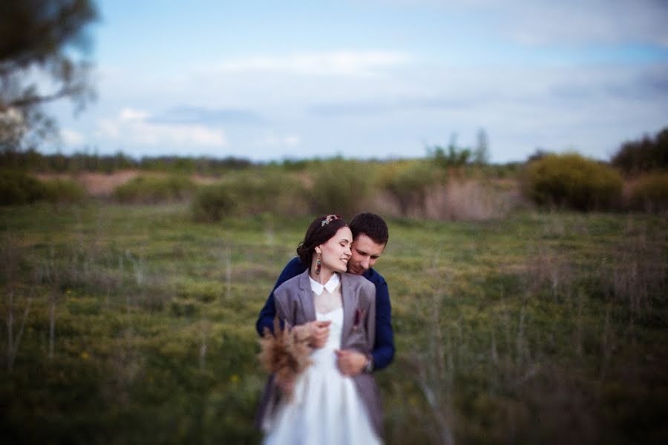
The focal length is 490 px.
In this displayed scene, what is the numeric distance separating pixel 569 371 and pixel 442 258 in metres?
5.59

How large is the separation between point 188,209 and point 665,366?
48.6 feet

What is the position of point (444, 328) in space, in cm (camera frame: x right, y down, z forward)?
(122, 117, 538)

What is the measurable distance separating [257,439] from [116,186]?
24997 millimetres

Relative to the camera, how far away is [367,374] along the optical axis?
8.69ft

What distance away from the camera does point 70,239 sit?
1055 cm

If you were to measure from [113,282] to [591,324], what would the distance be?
243 inches

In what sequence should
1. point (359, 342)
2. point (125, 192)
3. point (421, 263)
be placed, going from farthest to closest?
1. point (125, 192)
2. point (421, 263)
3. point (359, 342)

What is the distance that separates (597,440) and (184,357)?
3504mm

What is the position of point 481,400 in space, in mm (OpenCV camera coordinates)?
(1048, 1264, 3451)

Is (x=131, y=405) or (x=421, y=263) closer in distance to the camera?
(x=131, y=405)

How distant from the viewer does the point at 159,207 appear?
2106 cm

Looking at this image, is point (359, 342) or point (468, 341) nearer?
point (359, 342)

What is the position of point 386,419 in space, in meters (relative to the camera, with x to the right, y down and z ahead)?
(0.35, 1.32, 3.25)

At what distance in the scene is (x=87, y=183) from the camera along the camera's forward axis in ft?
82.5

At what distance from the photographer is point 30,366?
161 inches

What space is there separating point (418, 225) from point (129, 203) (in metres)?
15.2

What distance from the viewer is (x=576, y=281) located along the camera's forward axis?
270 inches

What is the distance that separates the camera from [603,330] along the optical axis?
503 centimetres

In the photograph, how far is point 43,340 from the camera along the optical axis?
15.4 ft

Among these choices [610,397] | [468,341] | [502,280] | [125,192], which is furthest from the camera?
[125,192]

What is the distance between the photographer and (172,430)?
3.02m
